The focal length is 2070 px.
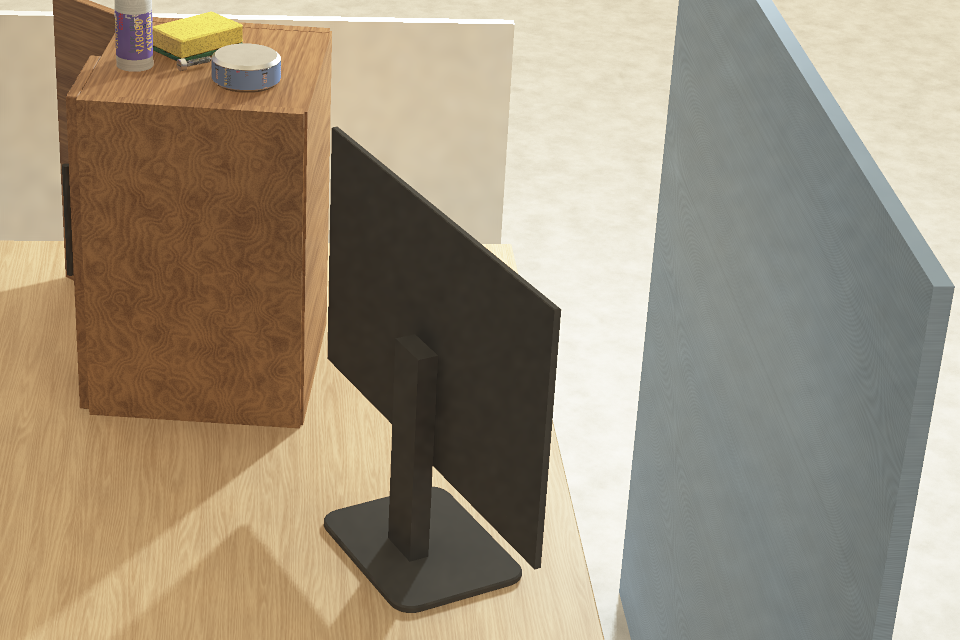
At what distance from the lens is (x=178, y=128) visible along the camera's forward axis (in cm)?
249.8

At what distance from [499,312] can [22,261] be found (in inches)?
45.34

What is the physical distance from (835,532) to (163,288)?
2.987ft

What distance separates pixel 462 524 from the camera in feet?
8.177

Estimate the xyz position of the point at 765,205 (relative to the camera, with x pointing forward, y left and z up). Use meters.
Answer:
(2.524, -0.348, 0.140)

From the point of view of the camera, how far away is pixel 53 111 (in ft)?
10.701

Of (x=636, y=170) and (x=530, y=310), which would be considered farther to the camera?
(x=636, y=170)

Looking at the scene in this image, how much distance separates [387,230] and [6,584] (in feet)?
1.942

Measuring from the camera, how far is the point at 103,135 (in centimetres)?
250.7

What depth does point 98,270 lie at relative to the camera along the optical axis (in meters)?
2.593

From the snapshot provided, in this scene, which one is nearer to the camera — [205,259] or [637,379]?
[205,259]

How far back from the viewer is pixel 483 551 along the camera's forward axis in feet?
8.019

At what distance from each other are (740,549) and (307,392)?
600mm

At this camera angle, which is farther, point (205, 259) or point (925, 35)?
point (925, 35)

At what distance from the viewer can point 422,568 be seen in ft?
7.896

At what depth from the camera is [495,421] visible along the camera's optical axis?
221.4 cm

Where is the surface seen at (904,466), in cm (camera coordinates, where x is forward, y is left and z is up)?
(198.0, -40.6, -14.0)
